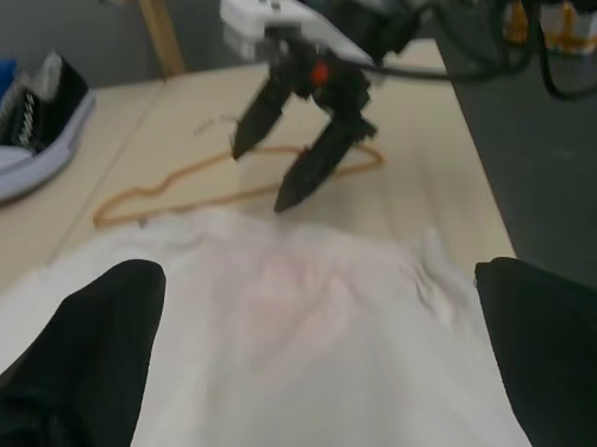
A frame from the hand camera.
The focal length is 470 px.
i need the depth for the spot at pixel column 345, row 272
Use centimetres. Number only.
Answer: 31.7
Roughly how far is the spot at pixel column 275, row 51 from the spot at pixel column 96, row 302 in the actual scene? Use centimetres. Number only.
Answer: 24.1
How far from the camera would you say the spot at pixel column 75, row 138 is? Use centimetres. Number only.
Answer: 59.4
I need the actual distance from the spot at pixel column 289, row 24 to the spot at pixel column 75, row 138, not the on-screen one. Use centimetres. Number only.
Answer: 42.4
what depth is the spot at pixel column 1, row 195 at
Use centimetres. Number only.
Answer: 48.4
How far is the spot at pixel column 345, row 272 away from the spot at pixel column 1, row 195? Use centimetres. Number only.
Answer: 38.7
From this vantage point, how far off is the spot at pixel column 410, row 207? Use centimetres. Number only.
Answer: 38.0
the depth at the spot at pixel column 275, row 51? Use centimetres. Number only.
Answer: 28.6
